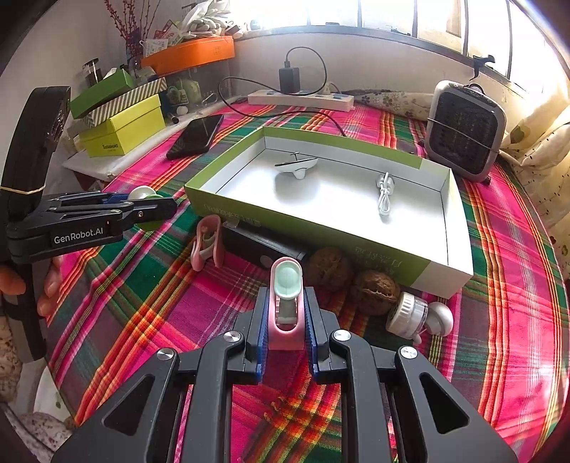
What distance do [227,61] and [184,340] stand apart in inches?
27.98

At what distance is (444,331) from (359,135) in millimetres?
312

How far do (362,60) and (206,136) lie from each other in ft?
1.431

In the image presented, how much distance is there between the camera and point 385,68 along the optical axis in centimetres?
37.9

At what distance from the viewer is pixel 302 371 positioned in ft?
0.374

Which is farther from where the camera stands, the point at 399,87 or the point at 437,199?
the point at 399,87

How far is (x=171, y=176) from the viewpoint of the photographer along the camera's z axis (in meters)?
0.270

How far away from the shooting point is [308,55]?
1.429ft

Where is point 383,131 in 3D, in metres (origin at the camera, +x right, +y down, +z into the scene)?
(0.182, -0.195, 0.333)

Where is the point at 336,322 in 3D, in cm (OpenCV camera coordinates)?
(2.3, 3.7, 8.9)

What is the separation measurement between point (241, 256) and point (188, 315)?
0.198ft

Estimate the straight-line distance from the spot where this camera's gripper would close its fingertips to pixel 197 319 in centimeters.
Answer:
6.5

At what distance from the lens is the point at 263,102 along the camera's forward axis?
46.3 cm

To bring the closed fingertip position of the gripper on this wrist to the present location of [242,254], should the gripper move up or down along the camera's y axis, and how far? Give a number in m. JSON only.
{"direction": "up", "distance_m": 0.025}

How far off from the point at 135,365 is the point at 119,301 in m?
0.063

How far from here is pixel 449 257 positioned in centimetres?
15.1

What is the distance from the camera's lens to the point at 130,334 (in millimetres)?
129

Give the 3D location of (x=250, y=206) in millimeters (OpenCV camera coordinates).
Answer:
(-23, -24, 157)

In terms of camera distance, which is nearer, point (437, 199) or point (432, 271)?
point (432, 271)

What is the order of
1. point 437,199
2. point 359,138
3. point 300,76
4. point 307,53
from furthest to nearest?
point 300,76, point 307,53, point 359,138, point 437,199

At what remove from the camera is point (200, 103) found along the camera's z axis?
0.504m

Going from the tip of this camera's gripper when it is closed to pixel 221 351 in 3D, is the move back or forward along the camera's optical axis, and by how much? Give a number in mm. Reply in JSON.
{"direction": "back", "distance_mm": 59}

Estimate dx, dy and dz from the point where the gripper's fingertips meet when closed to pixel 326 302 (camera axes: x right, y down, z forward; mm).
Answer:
(28, 7, 14)

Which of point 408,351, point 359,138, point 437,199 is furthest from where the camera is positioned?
point 359,138

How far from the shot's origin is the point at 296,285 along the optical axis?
112 mm

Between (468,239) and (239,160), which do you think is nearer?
(468,239)

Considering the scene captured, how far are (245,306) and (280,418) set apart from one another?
0.259 feet
